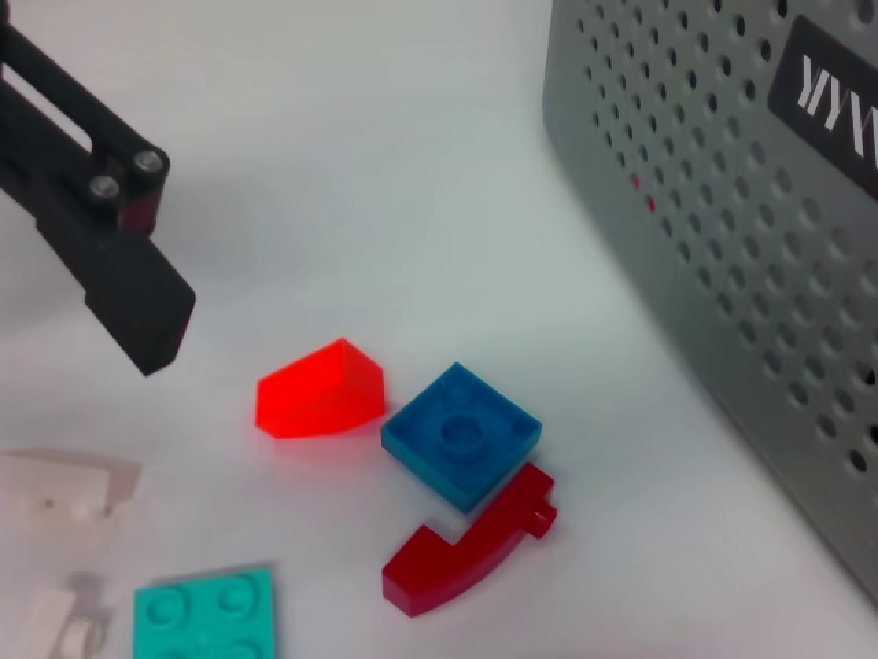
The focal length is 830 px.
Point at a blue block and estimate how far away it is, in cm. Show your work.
Pixel: (461, 433)
Edges: (415, 397), (507, 473)
Apparent size = sqrt((507 - 415)^2 + (473 - 397)^2) = 119 px
Actual size ≈ 3.4 cm
Distance = focal length * actual size / apparent size = 830 * 3.4 / 119 = 23.7 cm
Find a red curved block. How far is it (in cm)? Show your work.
Pixel: (431, 570)
Edges: (384, 594), (548, 495)
Apparent size = sqrt((548 - 384)^2 + (594 - 495)^2) = 192 px
Actual size ≈ 4.8 cm
Distance = focal length * actual size / apparent size = 830 * 4.8 / 192 = 20.8 cm
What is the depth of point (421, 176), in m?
0.314
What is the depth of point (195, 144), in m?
0.320
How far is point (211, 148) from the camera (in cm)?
31.9
